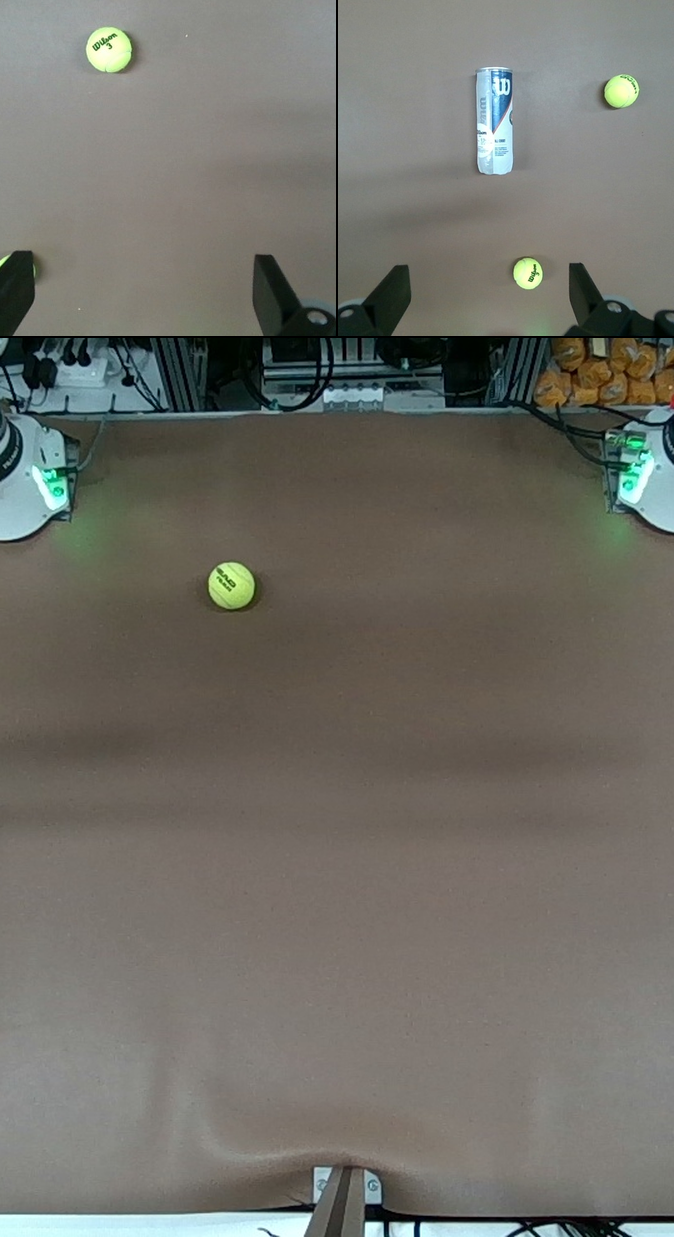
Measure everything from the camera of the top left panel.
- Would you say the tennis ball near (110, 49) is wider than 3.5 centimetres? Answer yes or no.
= yes
